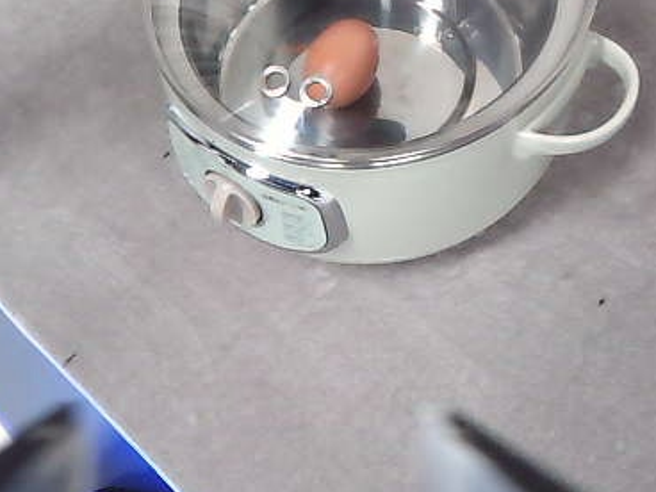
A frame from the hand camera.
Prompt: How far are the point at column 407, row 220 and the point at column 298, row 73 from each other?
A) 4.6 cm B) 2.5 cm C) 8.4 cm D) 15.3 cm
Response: D

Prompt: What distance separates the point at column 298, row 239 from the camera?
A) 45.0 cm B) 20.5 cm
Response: A

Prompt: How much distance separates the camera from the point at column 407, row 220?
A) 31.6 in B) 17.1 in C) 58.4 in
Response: B

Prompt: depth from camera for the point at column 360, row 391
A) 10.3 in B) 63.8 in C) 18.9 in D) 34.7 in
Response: C

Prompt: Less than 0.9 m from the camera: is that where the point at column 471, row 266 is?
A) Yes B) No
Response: A

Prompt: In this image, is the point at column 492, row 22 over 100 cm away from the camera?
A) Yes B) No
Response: B

